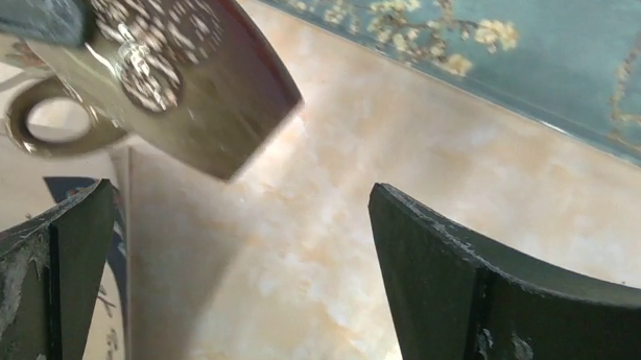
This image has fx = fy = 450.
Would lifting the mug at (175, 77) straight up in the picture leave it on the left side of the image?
Yes

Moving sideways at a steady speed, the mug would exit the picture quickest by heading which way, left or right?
Left

